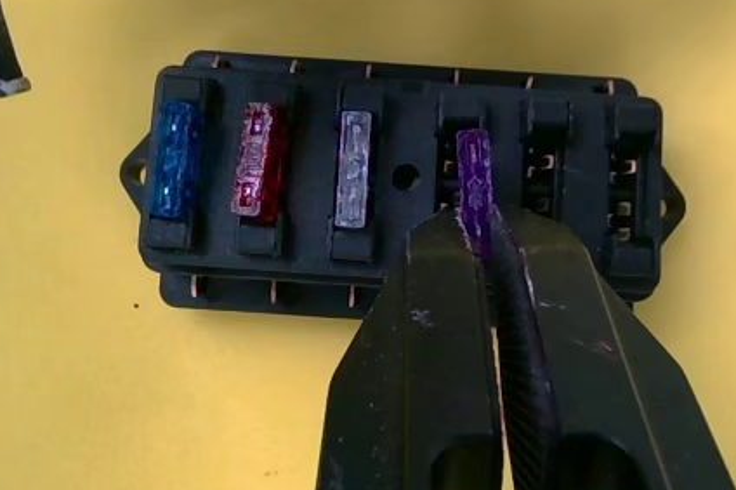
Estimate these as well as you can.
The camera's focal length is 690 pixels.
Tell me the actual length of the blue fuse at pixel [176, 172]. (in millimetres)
21 millimetres.
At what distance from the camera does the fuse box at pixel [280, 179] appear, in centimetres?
12.2 centimetres.
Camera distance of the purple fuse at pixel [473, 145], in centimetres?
11.4 centimetres.
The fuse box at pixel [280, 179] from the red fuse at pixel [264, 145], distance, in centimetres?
0.7 centimetres.
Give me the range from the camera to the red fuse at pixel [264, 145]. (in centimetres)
11.9 centimetres.
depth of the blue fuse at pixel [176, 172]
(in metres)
0.118 metres.
